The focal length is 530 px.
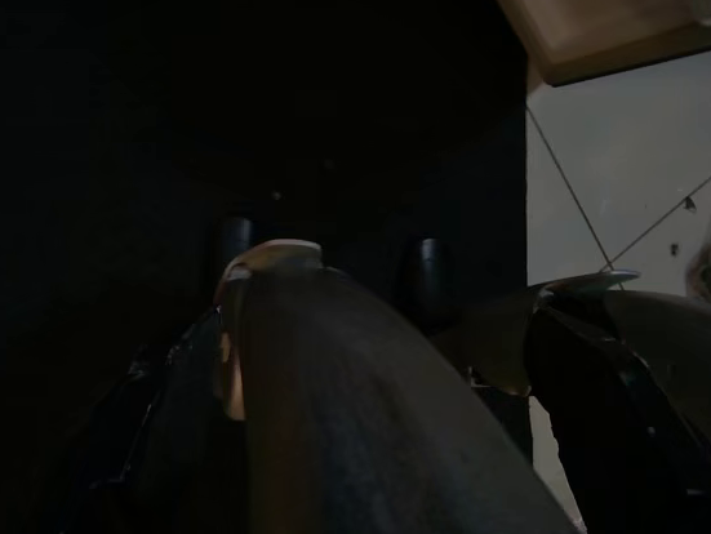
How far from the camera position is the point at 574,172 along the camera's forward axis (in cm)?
75.9

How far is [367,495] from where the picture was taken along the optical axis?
0.10m

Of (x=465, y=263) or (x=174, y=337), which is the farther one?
(x=465, y=263)

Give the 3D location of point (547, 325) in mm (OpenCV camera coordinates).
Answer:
(39, 12, 108)

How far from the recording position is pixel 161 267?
0.57 meters

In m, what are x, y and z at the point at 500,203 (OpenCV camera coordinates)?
(0.194, -0.086, 0.708)

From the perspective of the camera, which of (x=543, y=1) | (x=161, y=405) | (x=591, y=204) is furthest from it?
(x=591, y=204)

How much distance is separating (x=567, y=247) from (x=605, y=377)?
73.6cm

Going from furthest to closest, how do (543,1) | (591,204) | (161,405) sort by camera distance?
1. (591,204)
2. (543,1)
3. (161,405)

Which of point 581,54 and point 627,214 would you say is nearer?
point 581,54

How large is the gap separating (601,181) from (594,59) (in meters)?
0.26

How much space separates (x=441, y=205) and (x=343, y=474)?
1.977 ft

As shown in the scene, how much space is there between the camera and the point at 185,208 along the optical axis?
57.6cm

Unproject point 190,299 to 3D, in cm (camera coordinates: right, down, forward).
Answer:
(-18.6, 3.7, 58.9)

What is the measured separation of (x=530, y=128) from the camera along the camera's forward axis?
0.72 meters

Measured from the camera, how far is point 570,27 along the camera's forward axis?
0.56 m

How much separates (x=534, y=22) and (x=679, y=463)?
24.47 inches

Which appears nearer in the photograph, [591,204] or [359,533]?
[359,533]

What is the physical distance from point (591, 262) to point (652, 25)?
0.39m

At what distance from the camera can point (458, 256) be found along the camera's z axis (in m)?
0.69

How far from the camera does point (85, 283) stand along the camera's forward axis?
553 millimetres

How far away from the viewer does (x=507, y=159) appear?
0.70 meters

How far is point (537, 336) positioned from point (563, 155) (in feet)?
2.32
